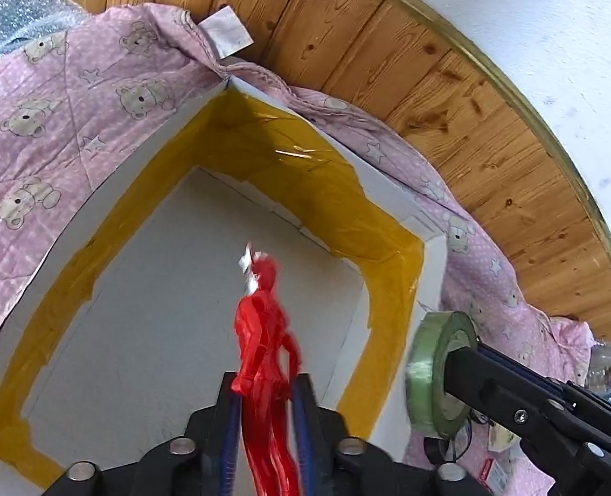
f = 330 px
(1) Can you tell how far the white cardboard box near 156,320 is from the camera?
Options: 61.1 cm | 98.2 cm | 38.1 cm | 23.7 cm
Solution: 23.7 cm
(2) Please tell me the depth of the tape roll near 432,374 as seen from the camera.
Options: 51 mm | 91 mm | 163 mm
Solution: 91 mm
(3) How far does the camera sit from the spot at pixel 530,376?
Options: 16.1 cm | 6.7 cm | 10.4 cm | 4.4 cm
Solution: 10.4 cm
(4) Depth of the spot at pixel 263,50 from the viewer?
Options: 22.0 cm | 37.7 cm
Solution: 37.7 cm
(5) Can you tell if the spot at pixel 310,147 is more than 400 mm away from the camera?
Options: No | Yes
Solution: No
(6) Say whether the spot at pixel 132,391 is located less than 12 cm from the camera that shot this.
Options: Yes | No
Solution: No
